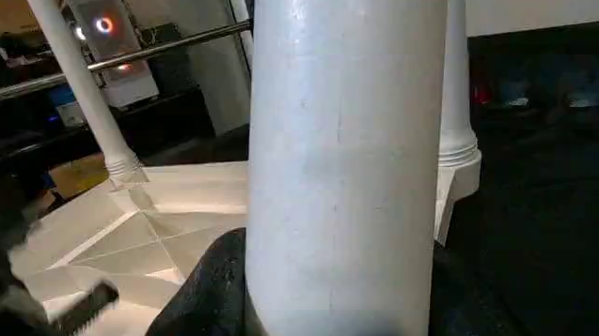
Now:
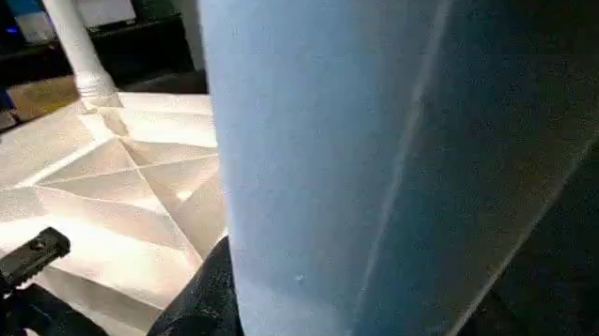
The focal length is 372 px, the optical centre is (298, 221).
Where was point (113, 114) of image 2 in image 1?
[138, 189]
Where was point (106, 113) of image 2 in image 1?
[133, 188]
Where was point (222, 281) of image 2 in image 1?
on the gripper
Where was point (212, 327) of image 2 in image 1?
on the gripper
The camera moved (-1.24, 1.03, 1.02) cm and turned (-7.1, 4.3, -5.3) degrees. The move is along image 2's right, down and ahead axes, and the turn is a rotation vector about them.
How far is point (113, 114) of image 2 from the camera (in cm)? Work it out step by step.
Match in image 1: (138, 189)
Lens distortion: small
Corrected for the turn = (138, 189) rotated by (7.1, -4.3, 5.3) degrees = (106, 123)
Disparity in y = 123 - 114 = 9 px, too small to triangulate
Estimated depth ≈ 50.4 cm
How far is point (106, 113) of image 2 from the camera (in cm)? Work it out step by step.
Match in image 1: (133, 188)
Lens distortion: small
Corrected for the turn = (133, 188) rotated by (7.1, -4.3, 5.3) degrees = (100, 121)
Disparity in y = 121 - 113 = 8 px, too small to triangulate
Estimated depth ≈ 50.4 cm
